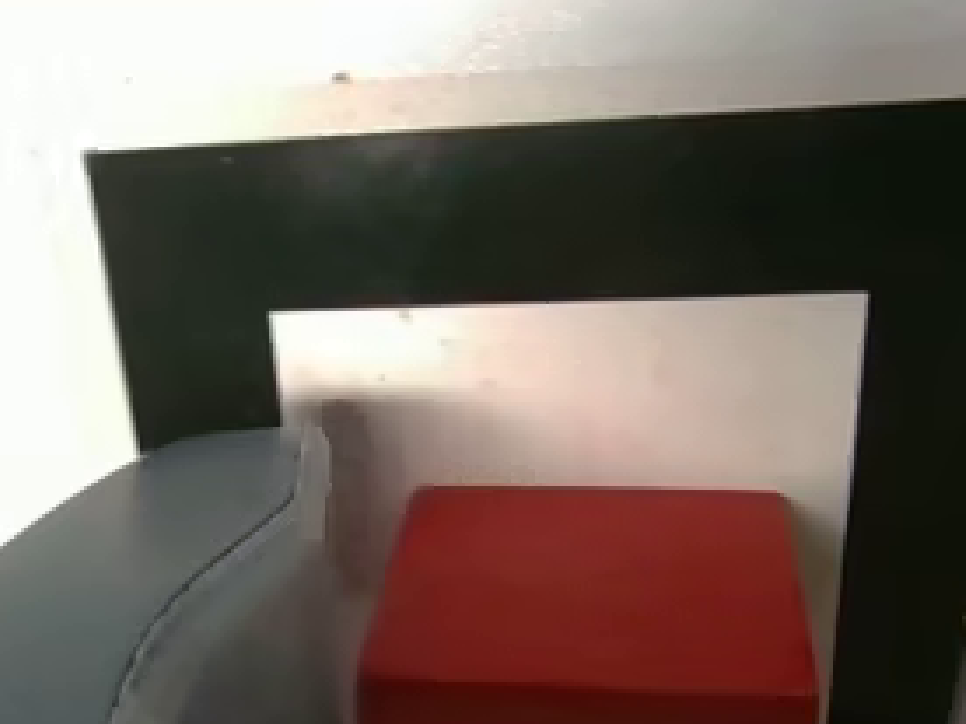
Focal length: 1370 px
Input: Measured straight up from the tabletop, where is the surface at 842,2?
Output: 0.000m
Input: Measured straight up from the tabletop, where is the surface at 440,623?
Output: 0.031m
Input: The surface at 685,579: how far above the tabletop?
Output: 0.020m
